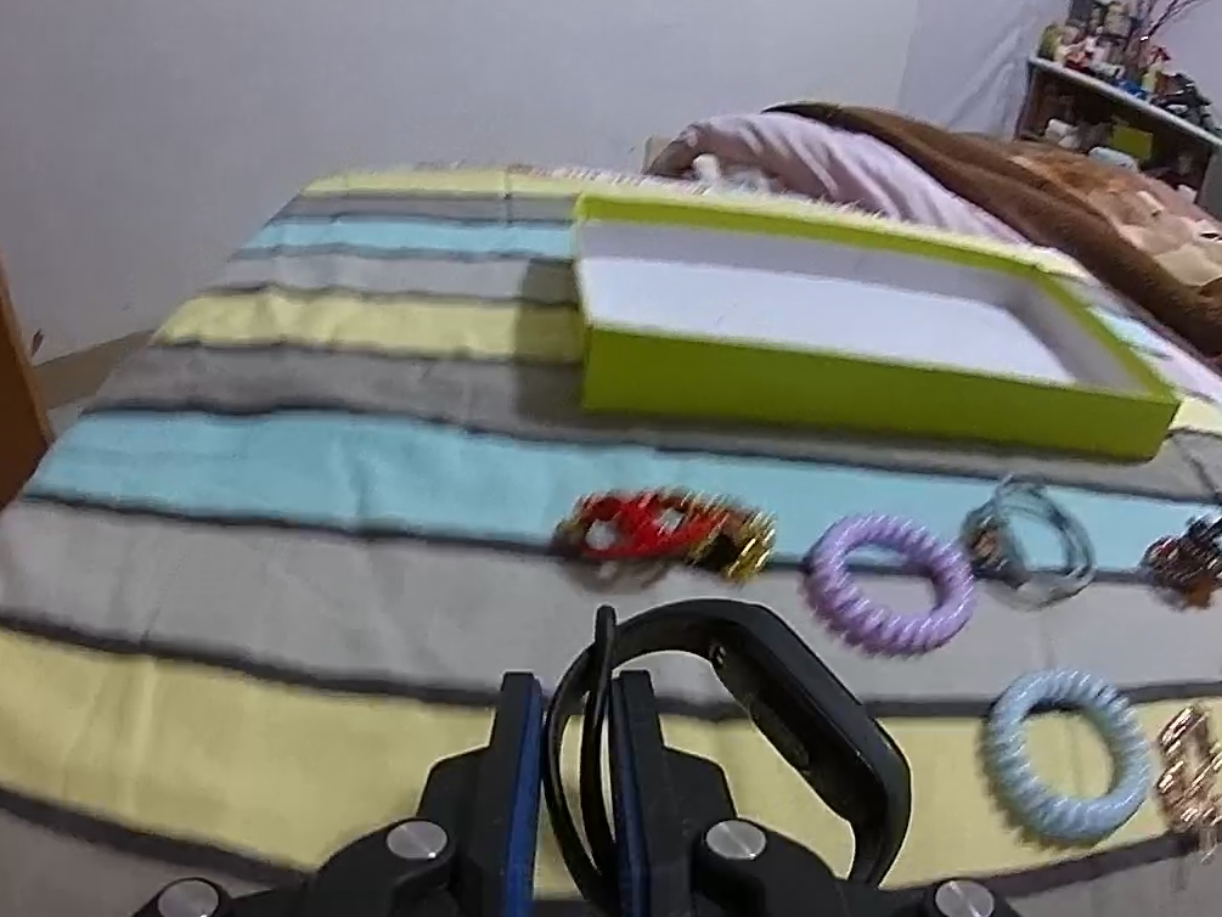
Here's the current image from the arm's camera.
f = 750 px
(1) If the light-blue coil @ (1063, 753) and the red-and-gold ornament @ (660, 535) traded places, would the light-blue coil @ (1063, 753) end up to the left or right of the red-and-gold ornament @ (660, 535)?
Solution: Left
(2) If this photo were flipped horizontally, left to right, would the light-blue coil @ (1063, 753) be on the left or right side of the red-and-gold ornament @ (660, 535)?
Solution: Left
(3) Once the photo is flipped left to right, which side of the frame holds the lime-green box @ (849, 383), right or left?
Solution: Left
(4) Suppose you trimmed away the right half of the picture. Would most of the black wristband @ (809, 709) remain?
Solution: No
